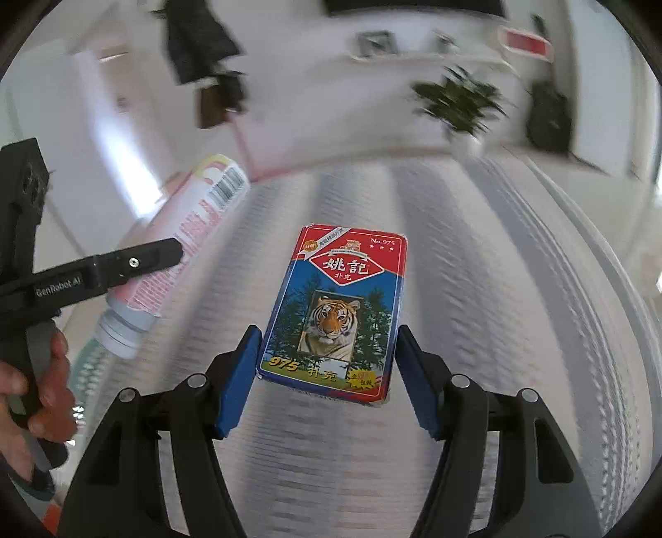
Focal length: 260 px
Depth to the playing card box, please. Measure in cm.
11.4
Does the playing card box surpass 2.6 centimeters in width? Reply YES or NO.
YES.
